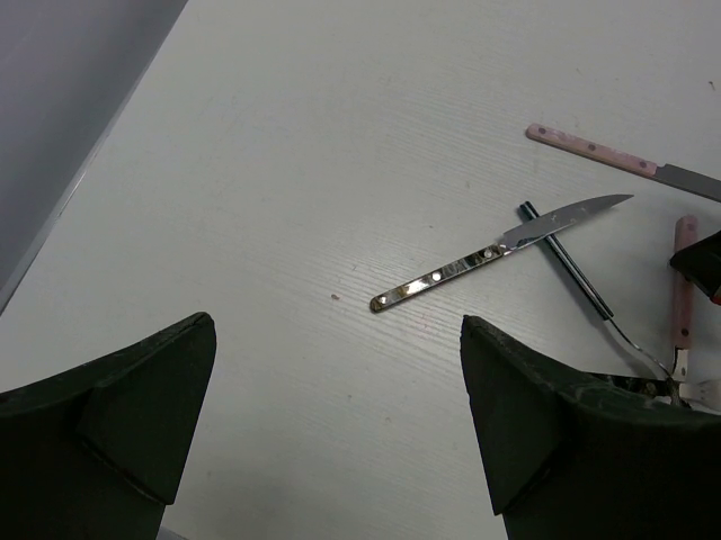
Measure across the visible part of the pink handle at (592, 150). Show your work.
Real size ≈ 11.6 cm
Endpoints: (528, 129), (655, 171)
Apparent size = √((655 − 528)² + (171 − 129)²) = 134 px
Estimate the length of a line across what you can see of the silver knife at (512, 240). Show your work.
Real size ≈ 23.1 cm
Endpoints: (370, 307), (610, 195)
Apparent size = √((610 − 370)² + (307 − 195)²) = 265 px
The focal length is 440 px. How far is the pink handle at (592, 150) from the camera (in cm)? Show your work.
Distance from the camera = focal length × real size / apparent size = 440 × 11.6 / 134 = 38.1 cm
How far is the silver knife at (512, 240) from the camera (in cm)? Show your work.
Distance from the camera = focal length × real size / apparent size = 440 × 23.1 / 265 = 38.4 cm
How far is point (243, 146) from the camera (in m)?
0.396
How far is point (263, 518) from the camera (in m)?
0.323
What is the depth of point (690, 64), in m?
0.414
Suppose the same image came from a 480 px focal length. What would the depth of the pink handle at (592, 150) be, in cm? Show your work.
Distance from the camera = focal length × real size / apparent size = 480 × 11.6 / 134 = 41.6 cm
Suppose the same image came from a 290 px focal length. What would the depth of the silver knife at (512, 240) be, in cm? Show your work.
Distance from the camera = focal length × real size / apparent size = 290 × 23.1 / 265 = 25.3 cm
